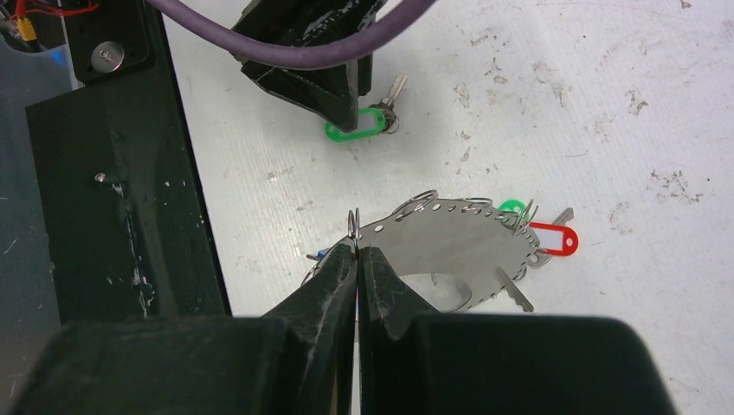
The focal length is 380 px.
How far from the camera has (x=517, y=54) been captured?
0.30 metres

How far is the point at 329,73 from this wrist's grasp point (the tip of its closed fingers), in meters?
0.13

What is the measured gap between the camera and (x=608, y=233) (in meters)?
0.28

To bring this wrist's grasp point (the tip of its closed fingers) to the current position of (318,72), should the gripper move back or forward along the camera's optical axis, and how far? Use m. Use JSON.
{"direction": "forward", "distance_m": 0.078}

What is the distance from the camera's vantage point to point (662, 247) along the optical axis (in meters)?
0.27

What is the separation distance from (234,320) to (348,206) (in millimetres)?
262

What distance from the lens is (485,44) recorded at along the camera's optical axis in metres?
0.31

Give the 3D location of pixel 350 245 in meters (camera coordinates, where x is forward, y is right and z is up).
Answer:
(0.148, -0.005, -0.015)

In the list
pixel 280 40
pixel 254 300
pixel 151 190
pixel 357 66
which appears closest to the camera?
pixel 280 40

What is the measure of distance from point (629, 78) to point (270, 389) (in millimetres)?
359

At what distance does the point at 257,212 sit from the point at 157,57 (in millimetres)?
170

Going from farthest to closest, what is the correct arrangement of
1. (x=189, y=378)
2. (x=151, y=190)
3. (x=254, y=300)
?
(x=151, y=190)
(x=254, y=300)
(x=189, y=378)

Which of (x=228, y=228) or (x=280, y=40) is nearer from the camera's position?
(x=280, y=40)

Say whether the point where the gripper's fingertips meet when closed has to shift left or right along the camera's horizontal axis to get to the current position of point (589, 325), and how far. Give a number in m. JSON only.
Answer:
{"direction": "right", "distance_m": 0.023}

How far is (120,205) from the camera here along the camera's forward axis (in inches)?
12.22

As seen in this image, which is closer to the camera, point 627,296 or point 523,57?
point 627,296

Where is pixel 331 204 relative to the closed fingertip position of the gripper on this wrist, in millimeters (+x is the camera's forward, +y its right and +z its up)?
(148, -22, 20)

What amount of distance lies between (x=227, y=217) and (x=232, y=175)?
0.113ft

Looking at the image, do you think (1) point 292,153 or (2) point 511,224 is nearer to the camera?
(2) point 511,224

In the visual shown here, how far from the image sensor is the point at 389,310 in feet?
0.27

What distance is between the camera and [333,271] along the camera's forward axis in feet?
0.37

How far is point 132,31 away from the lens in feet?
1.08

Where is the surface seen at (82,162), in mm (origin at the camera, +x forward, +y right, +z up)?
(318, -241, 38)

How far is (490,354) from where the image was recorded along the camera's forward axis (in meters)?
0.03

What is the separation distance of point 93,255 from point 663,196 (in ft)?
1.47

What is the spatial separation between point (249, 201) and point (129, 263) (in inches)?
4.34

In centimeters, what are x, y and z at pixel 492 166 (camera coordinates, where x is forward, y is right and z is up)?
(29.2, 9.9, 3.1)
